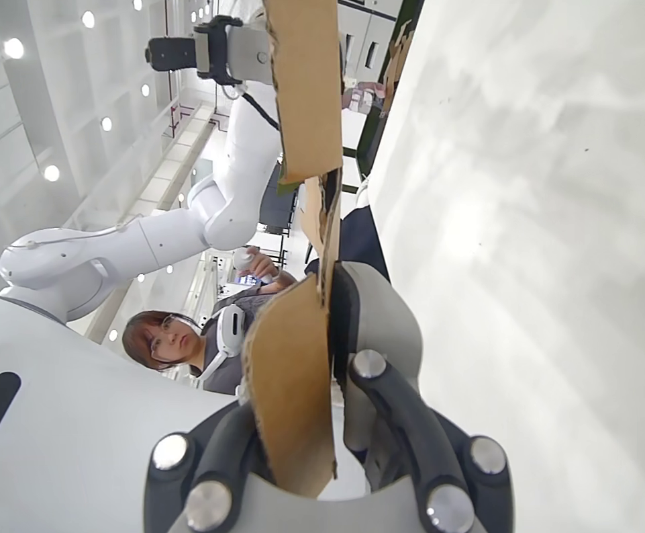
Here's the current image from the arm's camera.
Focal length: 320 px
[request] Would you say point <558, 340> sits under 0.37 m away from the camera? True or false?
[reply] True
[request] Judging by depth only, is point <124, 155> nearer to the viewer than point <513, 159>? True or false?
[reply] False
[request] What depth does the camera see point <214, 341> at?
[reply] ~0.982 m
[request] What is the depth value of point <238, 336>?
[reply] ~0.950 m
